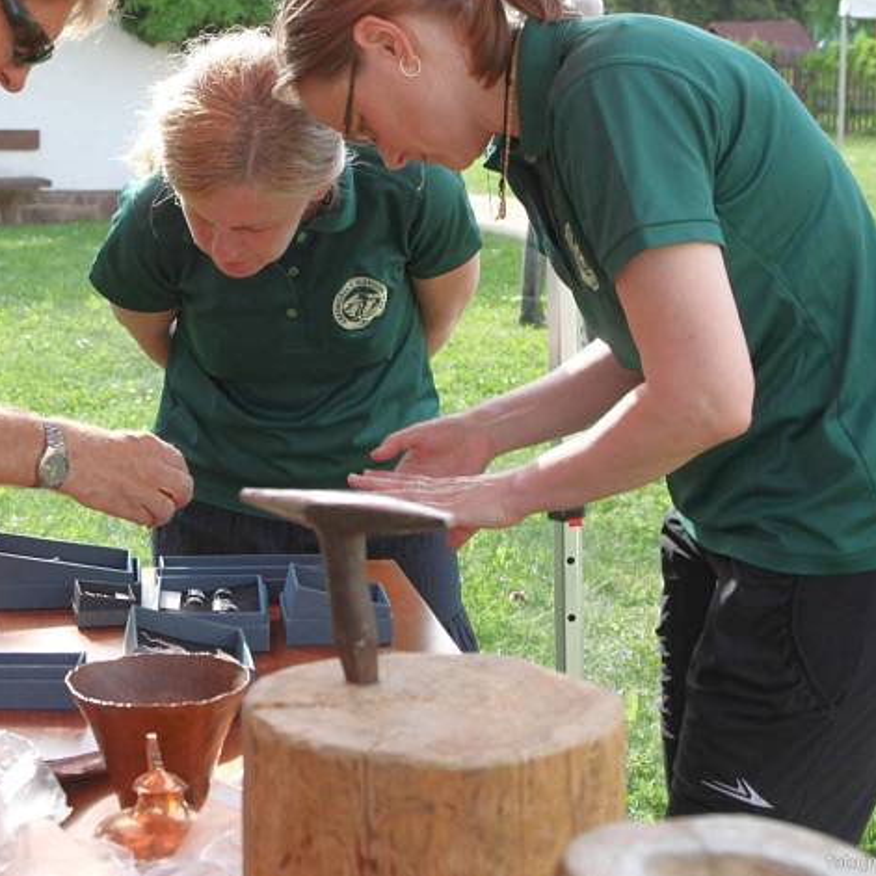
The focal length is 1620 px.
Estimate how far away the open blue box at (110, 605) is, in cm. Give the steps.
Edge pixels: (72, 602), (139, 602)
Real size ≈ 8.0 cm
Size in pixels = 139 - 72 = 67 px
Depth = focal length * real size / size in pixels = 1620 * 8.0 / 67 = 193.4 cm
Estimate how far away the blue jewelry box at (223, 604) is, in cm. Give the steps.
Edge pixels: (157, 605), (271, 605)
Real size ≈ 13.7 cm
Size in pixels = 271 - 157 = 114 px
Depth = focal length * real size / size in pixels = 1620 * 13.7 / 114 = 194.7 cm
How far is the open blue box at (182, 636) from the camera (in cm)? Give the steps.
Edge pixels: (125, 629), (253, 654)
Real size ≈ 13.9 cm
Size in pixels = sqrt((253 - 125)^2 + (654 - 629)^2) = 130 px
Depth = focal length * real size / size in pixels = 1620 * 13.9 / 130 = 173.2 cm
